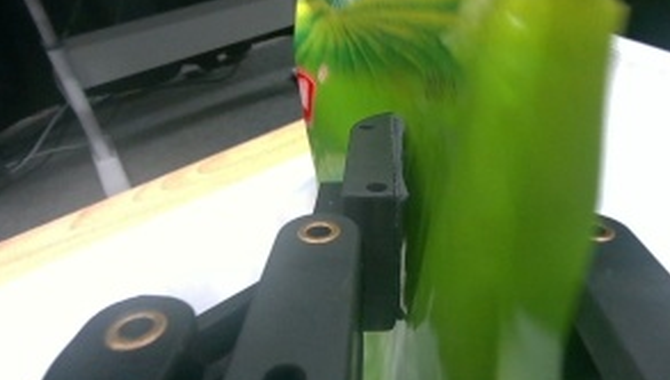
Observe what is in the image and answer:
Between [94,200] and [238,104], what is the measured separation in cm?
60.4

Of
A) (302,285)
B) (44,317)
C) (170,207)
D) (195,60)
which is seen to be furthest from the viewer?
(195,60)

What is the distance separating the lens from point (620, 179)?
248mm

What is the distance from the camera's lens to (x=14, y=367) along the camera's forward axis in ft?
0.800

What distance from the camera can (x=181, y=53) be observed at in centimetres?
162.6

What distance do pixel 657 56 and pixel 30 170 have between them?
1729 millimetres

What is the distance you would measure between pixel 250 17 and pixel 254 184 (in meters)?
1.473

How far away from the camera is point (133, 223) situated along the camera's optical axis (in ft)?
1.128

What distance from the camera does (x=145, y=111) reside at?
1882 millimetres

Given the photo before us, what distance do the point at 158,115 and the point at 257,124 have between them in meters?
0.382

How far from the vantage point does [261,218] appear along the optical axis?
0.307 meters

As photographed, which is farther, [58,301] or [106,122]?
[106,122]

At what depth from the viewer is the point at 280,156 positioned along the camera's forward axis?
385mm

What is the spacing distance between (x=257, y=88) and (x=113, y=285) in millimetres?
1732

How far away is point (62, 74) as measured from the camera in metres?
1.424

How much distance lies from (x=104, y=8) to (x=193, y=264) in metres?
1.678

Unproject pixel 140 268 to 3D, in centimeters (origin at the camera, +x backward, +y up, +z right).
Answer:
(-28.5, -4.3, -10.4)

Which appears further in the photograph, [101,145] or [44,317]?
[101,145]

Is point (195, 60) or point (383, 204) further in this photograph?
point (195, 60)

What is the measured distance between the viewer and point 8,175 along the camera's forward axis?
159.3 cm

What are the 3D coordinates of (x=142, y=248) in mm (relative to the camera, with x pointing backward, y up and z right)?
(-298, -33, -108)

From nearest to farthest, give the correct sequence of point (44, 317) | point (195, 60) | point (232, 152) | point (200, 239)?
point (44, 317) < point (200, 239) < point (232, 152) < point (195, 60)

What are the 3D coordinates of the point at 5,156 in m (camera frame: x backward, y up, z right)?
(-1.657, 0.105, -1.012)
